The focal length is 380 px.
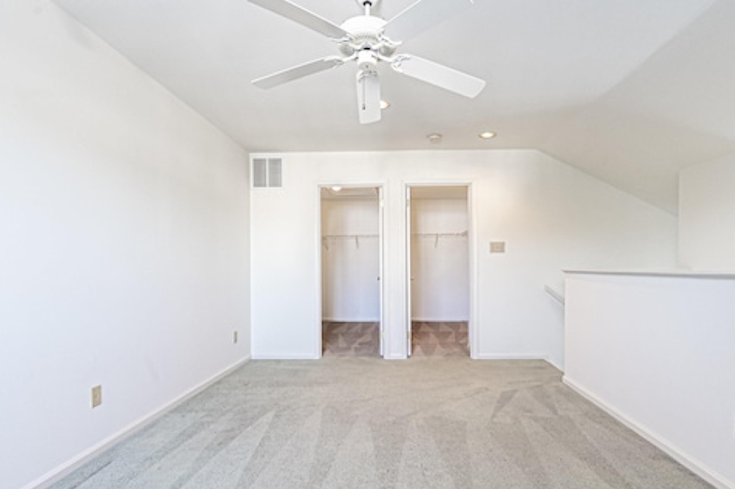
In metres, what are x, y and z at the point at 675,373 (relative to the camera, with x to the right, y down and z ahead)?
(1.72, 0.72, 1.99)

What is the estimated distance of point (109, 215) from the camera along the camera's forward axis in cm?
234

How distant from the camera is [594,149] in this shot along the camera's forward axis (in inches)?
141

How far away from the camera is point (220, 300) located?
3674mm

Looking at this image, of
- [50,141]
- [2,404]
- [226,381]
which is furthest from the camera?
[226,381]

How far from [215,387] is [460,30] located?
3261 millimetres

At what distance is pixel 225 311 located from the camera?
3.76 meters

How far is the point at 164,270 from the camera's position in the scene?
2.85 m

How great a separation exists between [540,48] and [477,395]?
2496mm

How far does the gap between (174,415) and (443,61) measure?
118 inches

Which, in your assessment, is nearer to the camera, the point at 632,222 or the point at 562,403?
the point at 562,403

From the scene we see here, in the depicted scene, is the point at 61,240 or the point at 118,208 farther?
the point at 118,208

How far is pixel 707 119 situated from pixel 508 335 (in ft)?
8.44

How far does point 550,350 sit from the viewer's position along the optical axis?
406cm

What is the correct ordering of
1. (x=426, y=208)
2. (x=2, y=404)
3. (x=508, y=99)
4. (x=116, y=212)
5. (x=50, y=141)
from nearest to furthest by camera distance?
(x=2, y=404) → (x=50, y=141) → (x=116, y=212) → (x=508, y=99) → (x=426, y=208)

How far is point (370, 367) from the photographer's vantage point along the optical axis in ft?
12.7

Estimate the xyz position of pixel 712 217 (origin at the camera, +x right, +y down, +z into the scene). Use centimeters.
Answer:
(274, -21, 289)

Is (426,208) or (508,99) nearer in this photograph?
(508,99)

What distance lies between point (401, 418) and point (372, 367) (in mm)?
1306

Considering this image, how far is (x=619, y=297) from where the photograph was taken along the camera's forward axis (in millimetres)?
2510

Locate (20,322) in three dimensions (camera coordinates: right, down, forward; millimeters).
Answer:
(-1563, 363, 1782)

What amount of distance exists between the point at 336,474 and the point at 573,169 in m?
3.94

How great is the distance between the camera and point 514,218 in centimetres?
423
